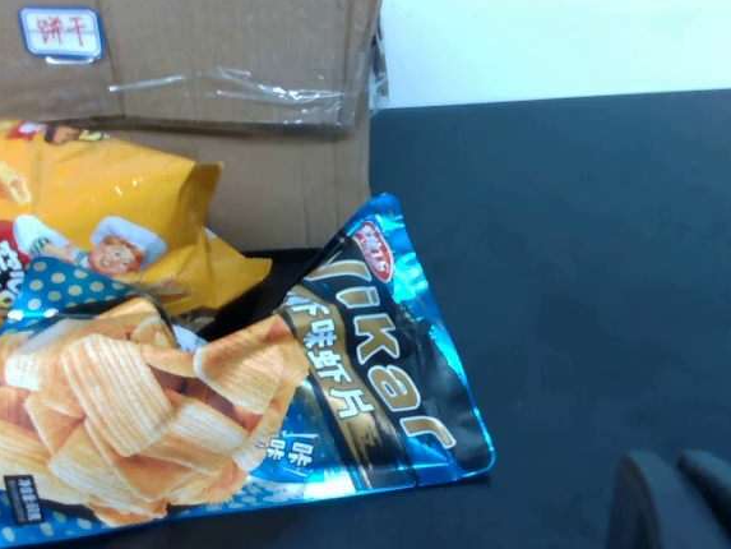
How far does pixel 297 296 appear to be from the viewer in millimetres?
362

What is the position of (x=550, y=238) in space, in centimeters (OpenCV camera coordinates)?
(12.2, -2.4, 51.5)

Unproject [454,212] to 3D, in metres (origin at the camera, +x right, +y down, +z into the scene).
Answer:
(0.062, -0.043, 0.535)

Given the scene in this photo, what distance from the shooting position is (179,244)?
0.362m

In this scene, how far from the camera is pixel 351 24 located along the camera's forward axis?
0.392m

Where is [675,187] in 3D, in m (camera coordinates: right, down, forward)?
(0.222, -0.063, 0.563)

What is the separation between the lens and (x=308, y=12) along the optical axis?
0.386 meters

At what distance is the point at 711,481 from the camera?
10.3 cm

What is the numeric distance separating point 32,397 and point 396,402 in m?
0.163

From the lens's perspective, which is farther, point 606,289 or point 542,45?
point 542,45

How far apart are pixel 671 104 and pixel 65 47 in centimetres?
48.4

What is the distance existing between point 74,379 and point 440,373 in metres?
0.173

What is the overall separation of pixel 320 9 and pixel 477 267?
0.188 metres

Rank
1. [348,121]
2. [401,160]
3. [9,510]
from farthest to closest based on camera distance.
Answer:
1. [401,160]
2. [348,121]
3. [9,510]

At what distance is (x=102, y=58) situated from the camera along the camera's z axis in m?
0.393

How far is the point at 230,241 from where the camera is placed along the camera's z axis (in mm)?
492

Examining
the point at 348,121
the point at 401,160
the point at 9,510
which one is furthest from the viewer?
the point at 401,160

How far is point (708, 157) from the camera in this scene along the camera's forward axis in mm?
593

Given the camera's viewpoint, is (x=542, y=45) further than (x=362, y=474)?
Yes

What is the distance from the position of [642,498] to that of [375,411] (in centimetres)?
27.4

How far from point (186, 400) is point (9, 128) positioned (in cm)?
15.2

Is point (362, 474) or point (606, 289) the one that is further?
point (606, 289)

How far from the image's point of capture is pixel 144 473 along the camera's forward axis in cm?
33.9
